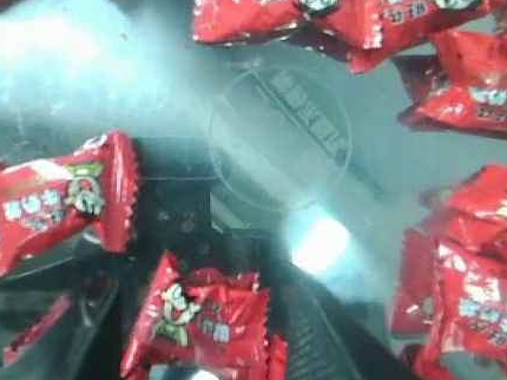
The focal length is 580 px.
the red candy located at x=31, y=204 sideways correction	4 centimetres to the left
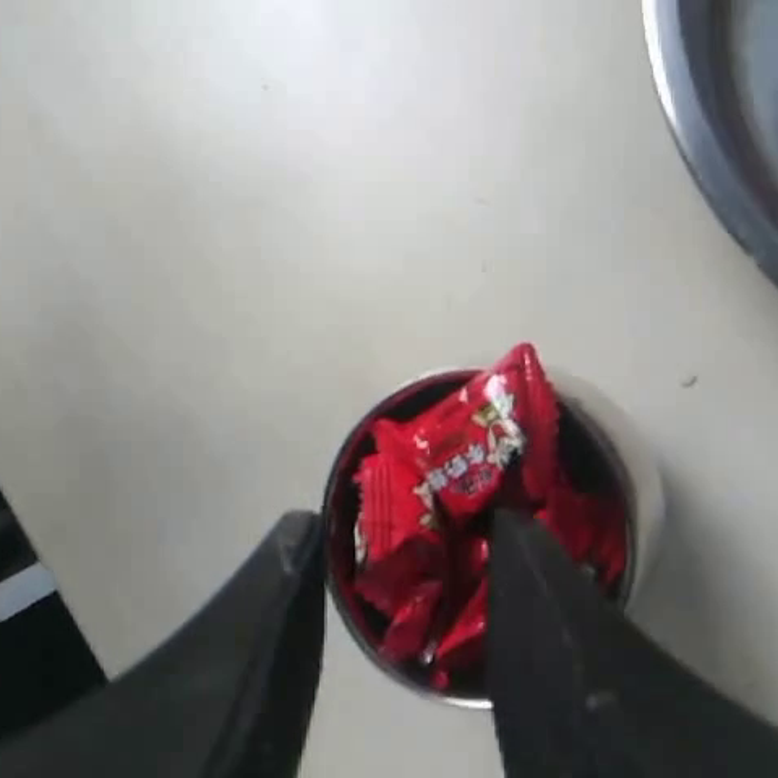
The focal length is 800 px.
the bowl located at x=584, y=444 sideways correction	3 centimetres to the right
